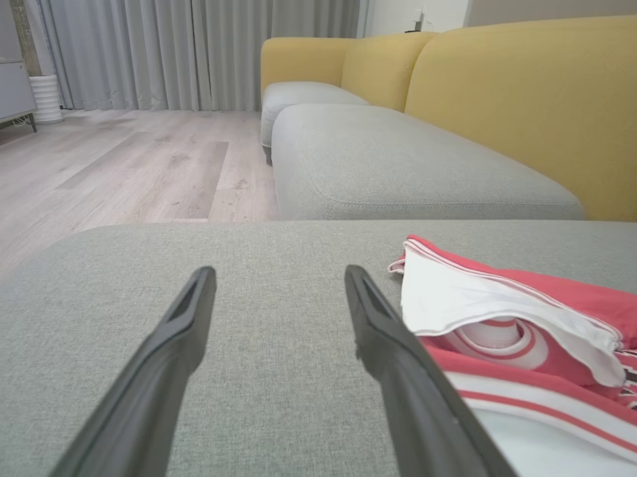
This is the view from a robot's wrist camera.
Distance between the spot at x=336, y=179 and the spot at x=277, y=315 please
(a) 43.2 centimeters
(b) 25.9 centimeters
(c) 15.5 centimeters
(d) 72.0 centimeters
(a) 43.2 centimeters
Distance between the spot at x=414, y=91 and the spot at x=180, y=40 please
(a) 122.8 centimeters
(b) 258.6 centimeters
(c) 84.6 centimeters
(d) 178.2 centimeters
(b) 258.6 centimeters
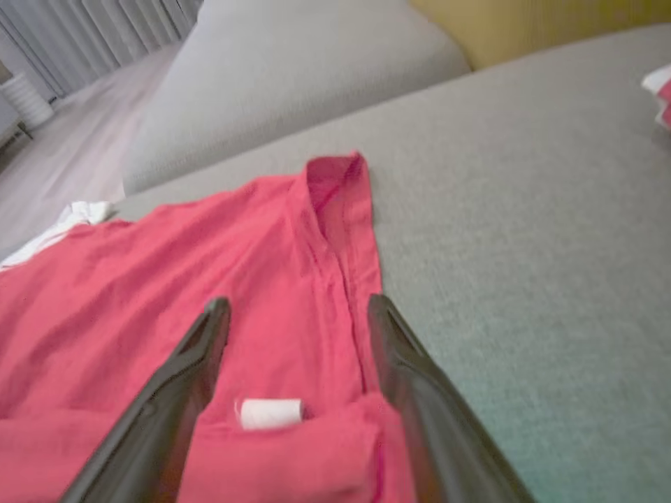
Distance between the spot at x=170, y=154 and the spot at x=296, y=376 please
(a) 46.1 centimeters
(b) 80.5 centimeters
(a) 46.1 centimeters
Distance between the spot at x=50, y=193 and the spot at x=35, y=212 please
(a) 35.2 centimeters
(b) 13.9 centimeters
(c) 22.1 centimeters
(b) 13.9 centimeters
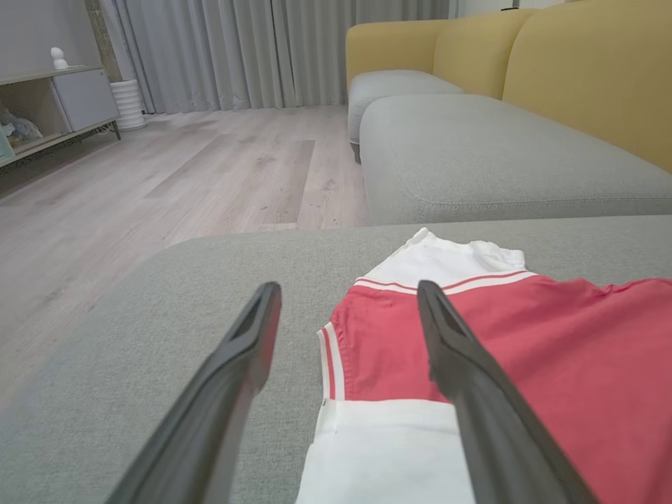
Distance between the spot at x=641, y=266 and the spot at x=287, y=374 please
(a) 33.6 centimeters
(b) 66.6 centimeters
(a) 33.6 centimeters
Distance between the spot at x=43, y=59 and the spot at x=182, y=101 please
(a) 125.3 centimeters
(b) 219.6 centimeters
(a) 125.3 centimeters
